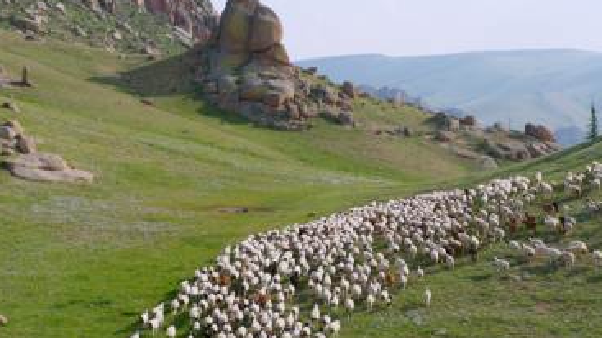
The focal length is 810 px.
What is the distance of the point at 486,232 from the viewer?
3943cm

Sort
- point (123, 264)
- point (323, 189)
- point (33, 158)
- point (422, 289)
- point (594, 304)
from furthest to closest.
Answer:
point (323, 189)
point (33, 158)
point (123, 264)
point (422, 289)
point (594, 304)

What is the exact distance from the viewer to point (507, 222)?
130 feet

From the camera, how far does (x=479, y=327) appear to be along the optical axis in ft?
93.2

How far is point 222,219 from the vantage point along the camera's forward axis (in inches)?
2295

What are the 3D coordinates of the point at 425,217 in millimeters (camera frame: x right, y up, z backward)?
(6779, -2633, -43423)

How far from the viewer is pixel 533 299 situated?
30399mm

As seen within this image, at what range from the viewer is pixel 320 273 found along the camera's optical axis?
118 ft

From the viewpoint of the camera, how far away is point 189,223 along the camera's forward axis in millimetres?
55510

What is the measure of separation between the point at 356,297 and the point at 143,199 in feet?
110

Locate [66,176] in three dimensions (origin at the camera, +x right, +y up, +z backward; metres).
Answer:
(-17.79, -0.62, -64.12)

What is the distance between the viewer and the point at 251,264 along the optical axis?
38.7m

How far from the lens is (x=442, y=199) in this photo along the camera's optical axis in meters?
48.6

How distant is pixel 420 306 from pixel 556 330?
6.60 m

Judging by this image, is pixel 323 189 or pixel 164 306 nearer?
pixel 164 306

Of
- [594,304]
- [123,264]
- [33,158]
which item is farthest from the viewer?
[33,158]

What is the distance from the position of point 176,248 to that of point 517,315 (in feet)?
80.1

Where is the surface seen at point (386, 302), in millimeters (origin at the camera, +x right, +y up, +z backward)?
(3518, -5520, -32981)

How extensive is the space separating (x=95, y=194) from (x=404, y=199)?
23.4 m

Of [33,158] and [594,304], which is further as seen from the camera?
[33,158]

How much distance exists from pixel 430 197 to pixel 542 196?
7443 millimetres

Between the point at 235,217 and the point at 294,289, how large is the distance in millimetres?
22958

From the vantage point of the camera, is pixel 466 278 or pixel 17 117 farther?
pixel 17 117
